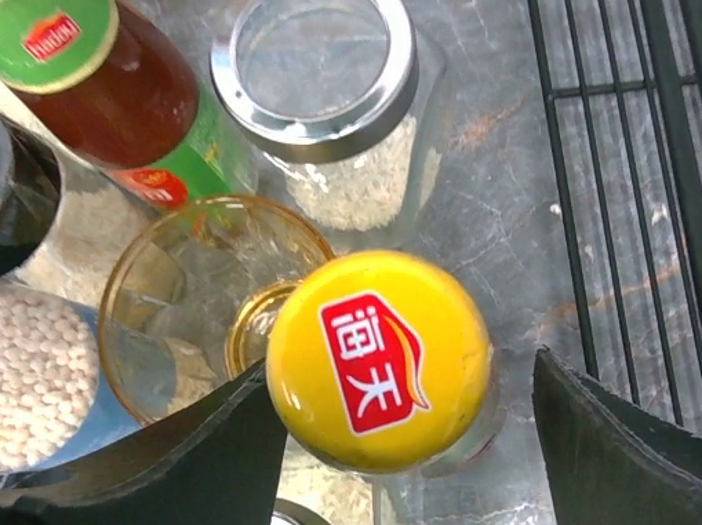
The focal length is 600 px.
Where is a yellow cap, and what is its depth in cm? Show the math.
Pixel: (379, 357)
Edge pixels: (266, 365), (491, 360)
Size in the image = sqrt((491 - 266)**2 + (365 - 360)**2) = 225 px
True size ~ 3.3 cm
Depth = focal length * true size / size in the image = 600 * 3.3 / 225 = 8.8 cm
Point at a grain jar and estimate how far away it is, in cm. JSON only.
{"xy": [324, 88], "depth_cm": 19.3}
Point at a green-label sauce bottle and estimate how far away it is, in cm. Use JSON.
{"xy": [98, 76], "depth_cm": 17.5}
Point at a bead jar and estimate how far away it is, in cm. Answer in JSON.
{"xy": [0, 364], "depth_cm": 15.4}
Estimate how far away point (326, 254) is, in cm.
19.4
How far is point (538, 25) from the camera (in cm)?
30.1
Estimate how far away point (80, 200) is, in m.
0.224
